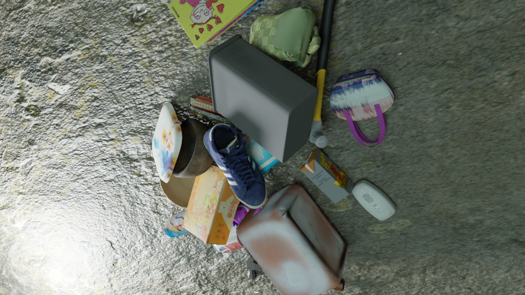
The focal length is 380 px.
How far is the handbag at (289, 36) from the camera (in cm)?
81.6
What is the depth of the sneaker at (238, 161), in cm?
89.4
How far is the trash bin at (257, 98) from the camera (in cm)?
80.9
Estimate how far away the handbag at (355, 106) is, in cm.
83.8
